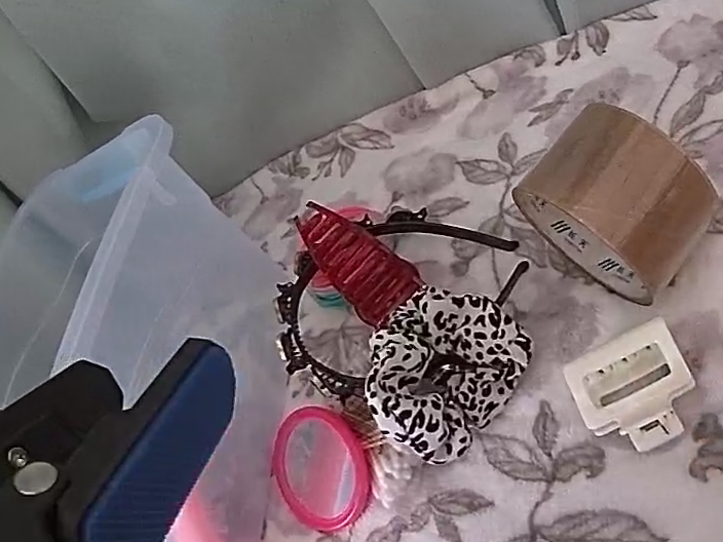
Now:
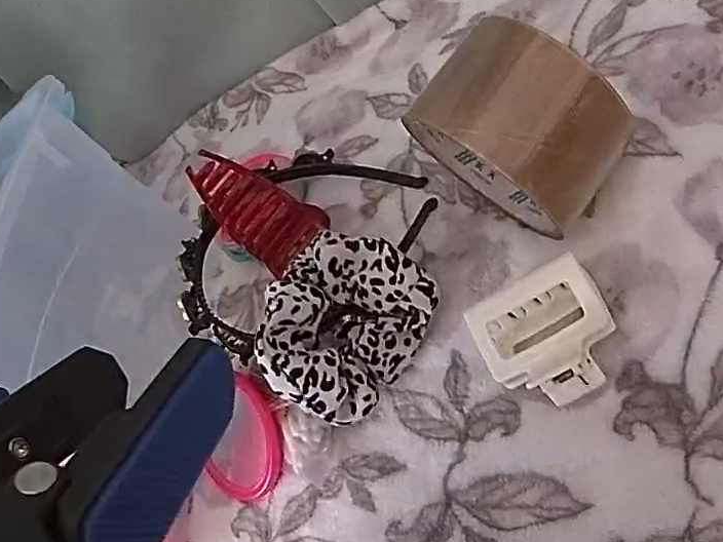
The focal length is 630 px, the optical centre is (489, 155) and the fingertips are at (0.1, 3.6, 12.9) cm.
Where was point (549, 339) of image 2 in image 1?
[638, 393]
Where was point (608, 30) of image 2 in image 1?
[689, 115]
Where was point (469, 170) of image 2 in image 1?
[563, 238]
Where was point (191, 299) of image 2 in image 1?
[288, 340]
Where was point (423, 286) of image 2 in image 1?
[521, 342]
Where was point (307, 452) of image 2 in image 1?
[397, 488]
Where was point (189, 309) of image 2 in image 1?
[286, 349]
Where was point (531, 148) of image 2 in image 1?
[633, 224]
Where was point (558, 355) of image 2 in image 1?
[648, 407]
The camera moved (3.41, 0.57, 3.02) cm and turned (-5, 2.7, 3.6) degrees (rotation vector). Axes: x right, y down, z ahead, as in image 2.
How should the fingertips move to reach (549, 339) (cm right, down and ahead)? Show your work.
Match in image 1: (638, 393)
Lens distortion: too large to triangulate
Depth by eye ≈ 22.7 cm
Right of the camera ≈ 2.2 cm
Down from the camera ≈ 6.9 cm
Offset = (right, down, depth) - fingertips = (2.2, 6.9, 22.7) - (0.1, 3.6, 12.9) = (2.1, 3.3, 9.8) cm
If I closed now, would that point be between the fingertips? no
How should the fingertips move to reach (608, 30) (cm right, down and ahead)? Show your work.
Match in image 1: (689, 115)
Lens distortion: too large to triangulate
Depth by eye ≈ 33.1 cm
Right of the camera ≈ 6.4 cm
Down from the camera ≈ -6.8 cm
Offset = (right, down, depth) - fingertips = (6.4, -6.8, 33.1) - (0.1, 3.6, 12.9) = (6.3, -10.4, 20.2) cm
If I closed now, would that point be between the fingertips? no
